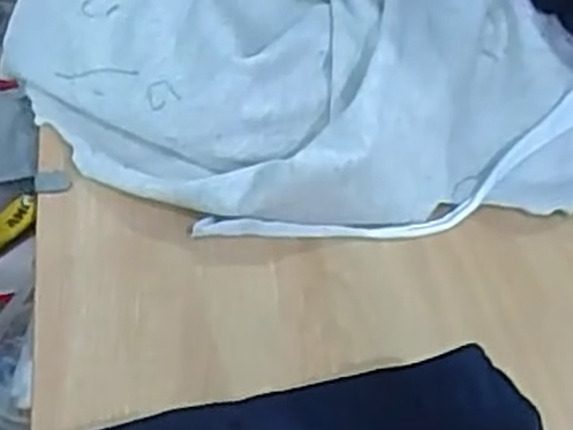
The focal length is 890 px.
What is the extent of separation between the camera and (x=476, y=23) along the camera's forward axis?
64.5 centimetres

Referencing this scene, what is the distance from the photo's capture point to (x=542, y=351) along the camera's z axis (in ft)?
1.747

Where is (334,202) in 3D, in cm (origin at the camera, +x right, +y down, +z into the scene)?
(3.0, -0.8, 56.4)

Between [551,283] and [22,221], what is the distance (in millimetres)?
548

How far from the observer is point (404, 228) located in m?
0.591

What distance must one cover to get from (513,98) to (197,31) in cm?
22.7

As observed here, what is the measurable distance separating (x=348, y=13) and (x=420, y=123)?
0.092 metres

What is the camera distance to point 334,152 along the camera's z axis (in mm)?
543

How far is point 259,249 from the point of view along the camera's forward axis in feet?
1.868

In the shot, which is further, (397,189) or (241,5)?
(241,5)

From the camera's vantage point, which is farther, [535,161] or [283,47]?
[535,161]

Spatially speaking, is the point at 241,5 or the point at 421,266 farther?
the point at 241,5

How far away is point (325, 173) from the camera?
545 mm

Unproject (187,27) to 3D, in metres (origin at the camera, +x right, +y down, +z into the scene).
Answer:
(-0.070, -0.132, 0.622)

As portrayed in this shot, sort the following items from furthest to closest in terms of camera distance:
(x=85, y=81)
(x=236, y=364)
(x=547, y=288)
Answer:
(x=85, y=81) > (x=547, y=288) > (x=236, y=364)

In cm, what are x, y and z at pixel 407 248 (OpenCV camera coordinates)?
(7.9, 2.2, 59.1)

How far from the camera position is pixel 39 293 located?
1.729 ft

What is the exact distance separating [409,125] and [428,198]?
0.176 ft

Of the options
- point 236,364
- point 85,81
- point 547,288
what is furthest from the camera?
point 85,81

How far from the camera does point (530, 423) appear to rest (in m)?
0.437

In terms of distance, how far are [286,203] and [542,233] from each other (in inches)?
6.86

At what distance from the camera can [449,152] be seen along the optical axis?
0.607 meters

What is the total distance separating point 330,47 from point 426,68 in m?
0.064
